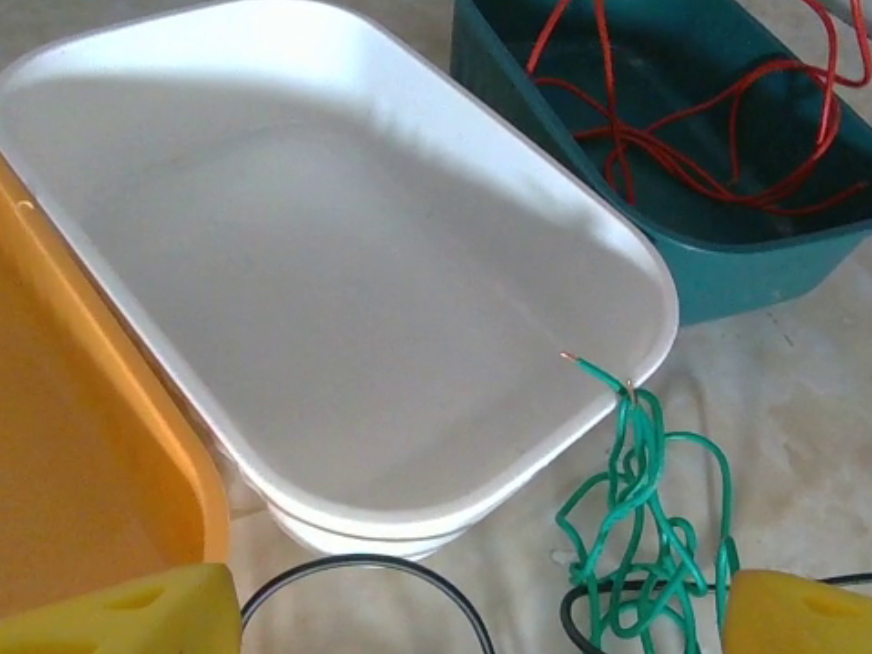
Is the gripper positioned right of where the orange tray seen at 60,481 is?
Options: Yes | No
Yes
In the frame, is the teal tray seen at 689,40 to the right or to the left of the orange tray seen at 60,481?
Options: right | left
right
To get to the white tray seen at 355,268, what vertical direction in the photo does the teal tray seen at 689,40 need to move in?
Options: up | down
down
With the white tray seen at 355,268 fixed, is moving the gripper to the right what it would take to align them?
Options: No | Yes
No
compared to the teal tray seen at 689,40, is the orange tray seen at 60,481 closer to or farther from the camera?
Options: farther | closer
closer
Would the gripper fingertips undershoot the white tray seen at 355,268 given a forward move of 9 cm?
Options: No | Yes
Yes
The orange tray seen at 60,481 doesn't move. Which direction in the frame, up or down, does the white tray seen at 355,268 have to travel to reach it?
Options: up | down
down
